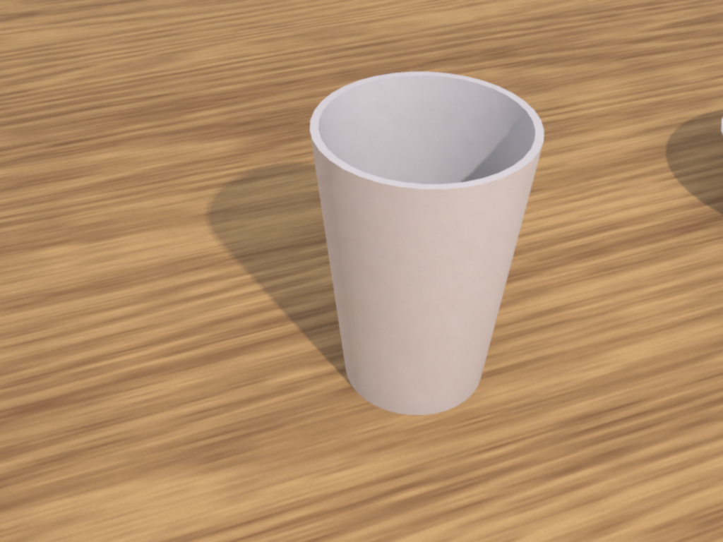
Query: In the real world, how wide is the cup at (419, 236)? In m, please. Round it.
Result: Something like 0.07 m.
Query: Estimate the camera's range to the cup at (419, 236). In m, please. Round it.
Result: Estimated at 0.33 m.
